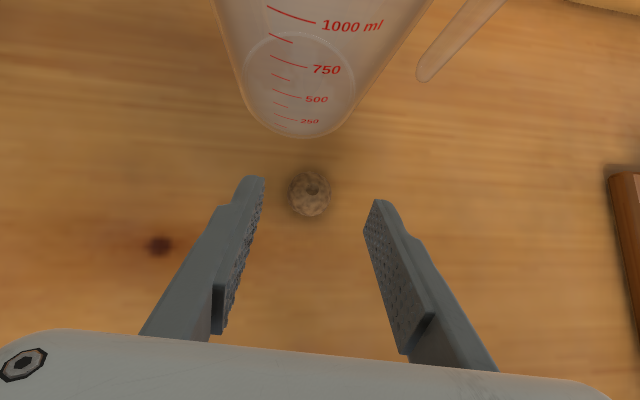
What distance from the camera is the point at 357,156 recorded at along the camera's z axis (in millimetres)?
222

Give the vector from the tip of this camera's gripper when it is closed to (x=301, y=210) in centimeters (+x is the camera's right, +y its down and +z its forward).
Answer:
(-1.1, 0.8, 3.6)

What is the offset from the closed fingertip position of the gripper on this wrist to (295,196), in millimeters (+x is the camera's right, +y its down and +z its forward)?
(-15, -1, 32)

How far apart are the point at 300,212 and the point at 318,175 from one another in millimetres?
29

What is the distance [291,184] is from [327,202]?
0.028m

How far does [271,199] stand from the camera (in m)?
0.203

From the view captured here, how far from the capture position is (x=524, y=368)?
0.694 feet

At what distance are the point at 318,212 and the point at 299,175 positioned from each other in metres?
0.029

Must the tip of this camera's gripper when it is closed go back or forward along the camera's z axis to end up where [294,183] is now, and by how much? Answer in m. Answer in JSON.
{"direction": "forward", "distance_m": 0.035}

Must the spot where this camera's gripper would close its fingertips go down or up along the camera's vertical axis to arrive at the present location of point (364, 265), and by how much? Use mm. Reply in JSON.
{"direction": "down", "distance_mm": 52}

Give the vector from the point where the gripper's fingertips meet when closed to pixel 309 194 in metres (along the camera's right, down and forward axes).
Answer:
(-0.005, -0.003, 0.029)

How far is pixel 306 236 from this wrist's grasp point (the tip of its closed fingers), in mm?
63

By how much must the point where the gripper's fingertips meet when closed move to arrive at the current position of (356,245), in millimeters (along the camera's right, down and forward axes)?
(31, 37, 61)

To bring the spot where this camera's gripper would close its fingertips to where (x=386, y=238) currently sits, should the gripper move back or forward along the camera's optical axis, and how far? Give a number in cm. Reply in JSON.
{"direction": "back", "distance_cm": 3.4}

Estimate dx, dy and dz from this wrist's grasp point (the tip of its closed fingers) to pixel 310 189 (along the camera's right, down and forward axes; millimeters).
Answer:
(-5, -6, 32)

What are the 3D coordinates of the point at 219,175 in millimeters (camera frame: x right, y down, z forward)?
(-76, -19, 200)

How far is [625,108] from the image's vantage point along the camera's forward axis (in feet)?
0.938

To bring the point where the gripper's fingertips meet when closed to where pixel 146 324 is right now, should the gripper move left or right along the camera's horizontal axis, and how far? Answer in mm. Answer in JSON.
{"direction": "left", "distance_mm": 34}

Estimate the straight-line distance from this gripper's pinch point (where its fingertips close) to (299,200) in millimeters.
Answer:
33

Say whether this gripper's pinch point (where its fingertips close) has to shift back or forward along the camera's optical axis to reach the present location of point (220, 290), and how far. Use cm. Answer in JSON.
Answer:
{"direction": "back", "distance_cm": 7.7}
